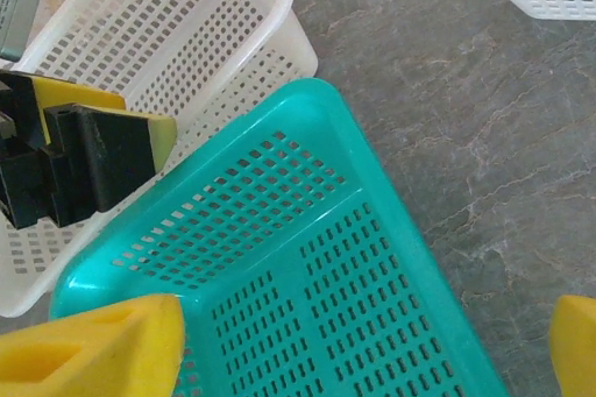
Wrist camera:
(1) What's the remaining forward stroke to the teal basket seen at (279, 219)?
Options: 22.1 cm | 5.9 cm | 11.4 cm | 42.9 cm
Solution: 22.1 cm
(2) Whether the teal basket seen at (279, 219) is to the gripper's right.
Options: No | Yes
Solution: No
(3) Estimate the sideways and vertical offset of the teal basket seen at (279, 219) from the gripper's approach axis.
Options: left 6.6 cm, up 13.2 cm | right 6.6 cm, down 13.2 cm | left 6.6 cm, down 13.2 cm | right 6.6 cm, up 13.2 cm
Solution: left 6.6 cm, down 13.2 cm
